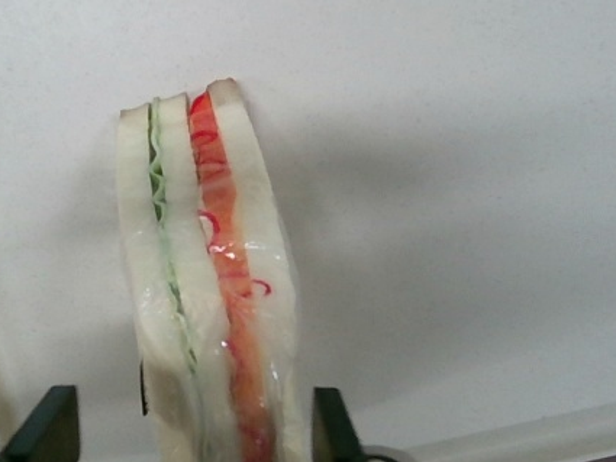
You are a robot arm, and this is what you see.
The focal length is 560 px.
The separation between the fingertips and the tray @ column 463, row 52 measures 165 millimeters.
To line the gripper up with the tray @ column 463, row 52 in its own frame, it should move 99 millimeters to the right and 110 millimeters up.
